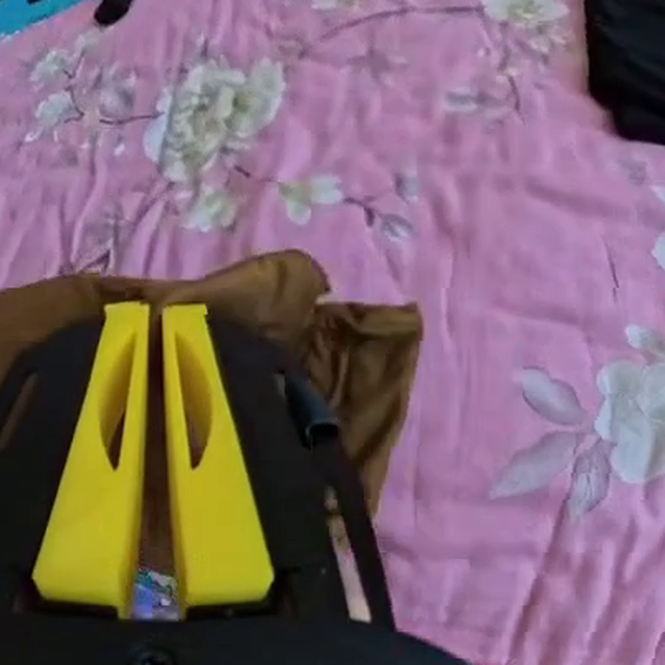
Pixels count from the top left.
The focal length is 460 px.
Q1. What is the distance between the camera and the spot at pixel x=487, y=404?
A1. 29.5 centimetres

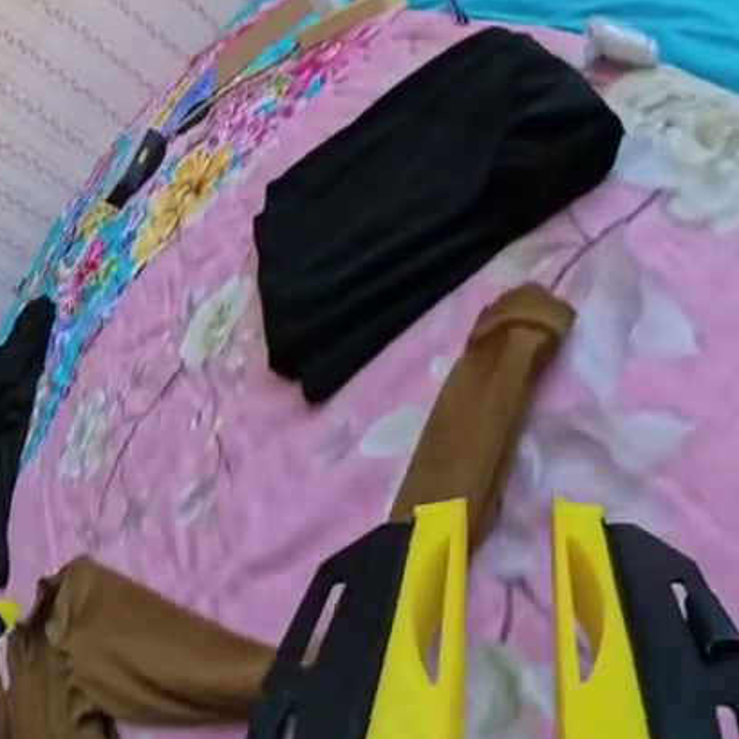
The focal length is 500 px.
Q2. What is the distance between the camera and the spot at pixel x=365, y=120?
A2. 43.2 centimetres

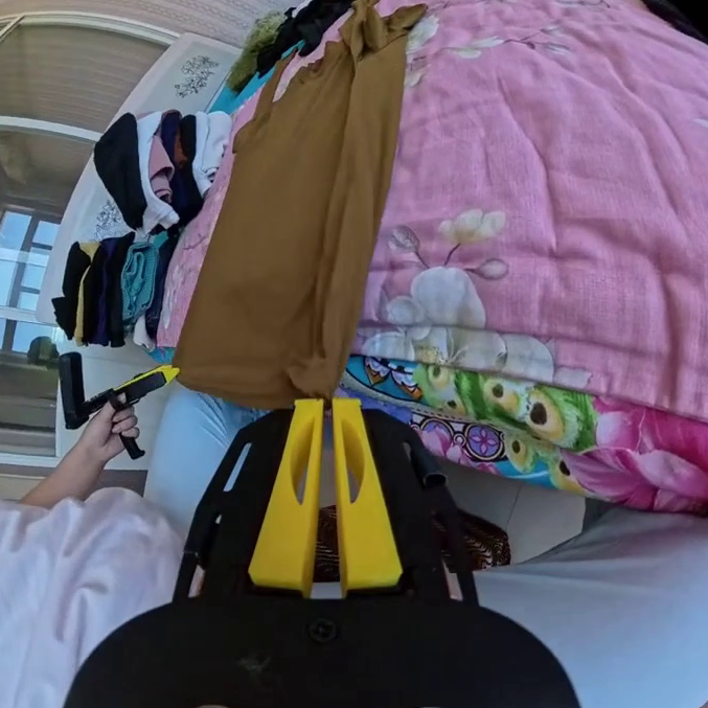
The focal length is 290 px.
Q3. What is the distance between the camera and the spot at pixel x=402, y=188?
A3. 20.6 centimetres

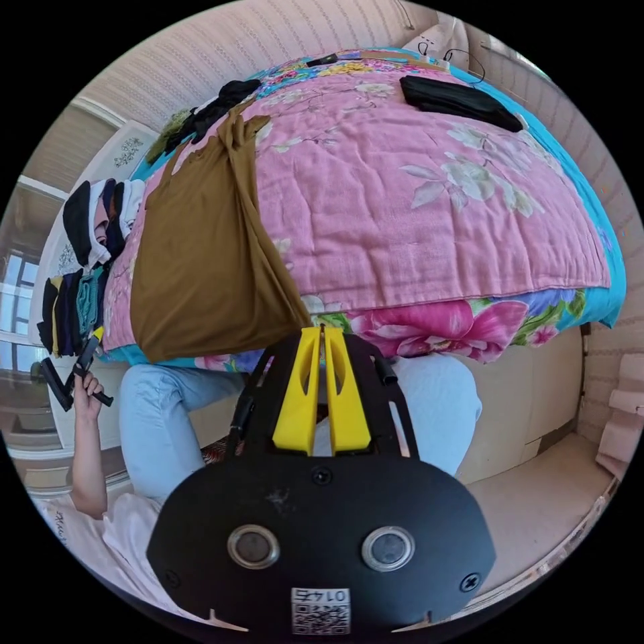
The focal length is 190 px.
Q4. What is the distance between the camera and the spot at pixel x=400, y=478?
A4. 4.1 centimetres

